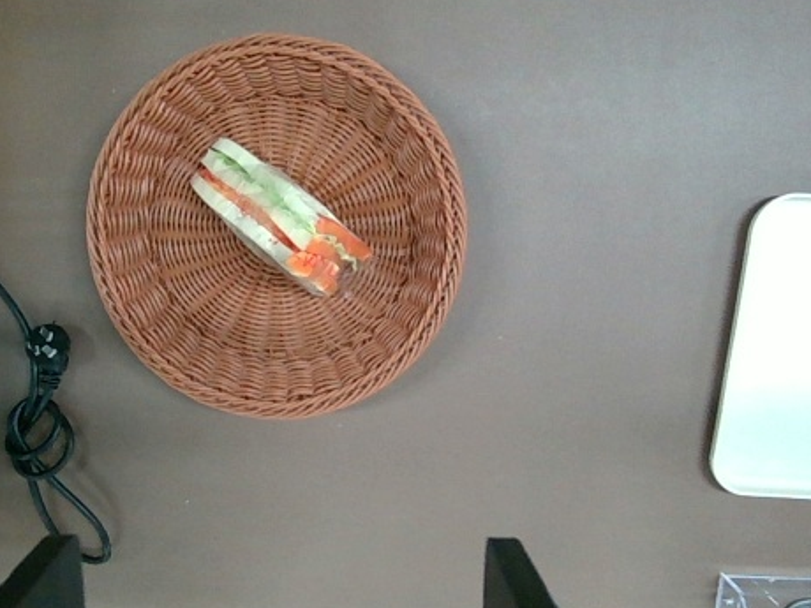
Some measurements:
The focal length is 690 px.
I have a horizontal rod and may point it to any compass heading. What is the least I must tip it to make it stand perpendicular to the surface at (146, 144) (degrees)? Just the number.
31
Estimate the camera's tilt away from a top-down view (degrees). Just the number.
10
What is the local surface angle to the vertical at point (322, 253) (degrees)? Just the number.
25
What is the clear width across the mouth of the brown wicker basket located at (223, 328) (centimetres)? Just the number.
27
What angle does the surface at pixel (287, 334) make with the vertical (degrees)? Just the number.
85
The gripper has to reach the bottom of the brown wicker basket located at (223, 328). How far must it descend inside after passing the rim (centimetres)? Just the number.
4
